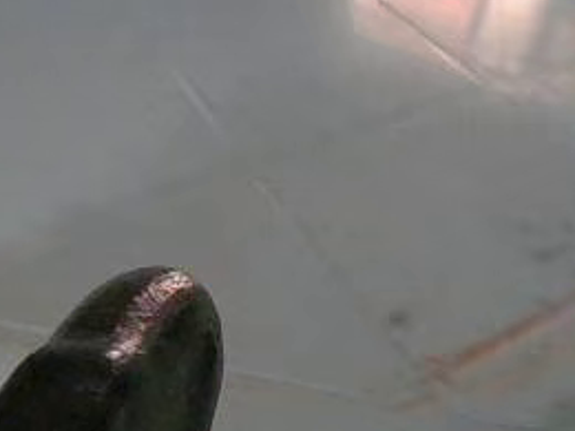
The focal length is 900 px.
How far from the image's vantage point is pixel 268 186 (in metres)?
0.29

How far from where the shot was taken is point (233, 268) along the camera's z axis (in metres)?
0.25

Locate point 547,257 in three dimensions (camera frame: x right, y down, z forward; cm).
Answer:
(7.6, 1.2, 25.6)

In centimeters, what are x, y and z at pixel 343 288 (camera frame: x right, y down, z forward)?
(1.6, 2.0, 24.5)

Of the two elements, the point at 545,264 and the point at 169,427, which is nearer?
the point at 169,427

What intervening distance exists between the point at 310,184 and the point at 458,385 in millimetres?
97

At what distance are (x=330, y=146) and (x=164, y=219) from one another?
0.215 ft

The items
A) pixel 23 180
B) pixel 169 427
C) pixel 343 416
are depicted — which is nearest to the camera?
pixel 169 427

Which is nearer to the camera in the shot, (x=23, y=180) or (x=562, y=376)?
(x=562, y=376)

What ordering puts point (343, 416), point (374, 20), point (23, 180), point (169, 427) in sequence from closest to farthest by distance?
point (169, 427) → point (343, 416) → point (23, 180) → point (374, 20)

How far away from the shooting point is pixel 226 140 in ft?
1.03

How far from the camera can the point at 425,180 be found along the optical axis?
291 millimetres

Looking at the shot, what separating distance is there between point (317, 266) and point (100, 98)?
0.13 meters

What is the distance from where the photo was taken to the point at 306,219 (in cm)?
27.3

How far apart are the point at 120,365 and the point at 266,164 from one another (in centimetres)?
22.3

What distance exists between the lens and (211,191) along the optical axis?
288mm

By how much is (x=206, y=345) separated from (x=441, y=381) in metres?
0.13

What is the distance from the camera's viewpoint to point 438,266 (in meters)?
0.25

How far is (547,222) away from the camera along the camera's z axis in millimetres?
272

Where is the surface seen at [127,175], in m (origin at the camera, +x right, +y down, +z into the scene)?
(-0.050, -0.012, 0.298)

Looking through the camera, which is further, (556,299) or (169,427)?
(556,299)

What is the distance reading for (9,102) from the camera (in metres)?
0.34

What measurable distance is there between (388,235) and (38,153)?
0.12 m
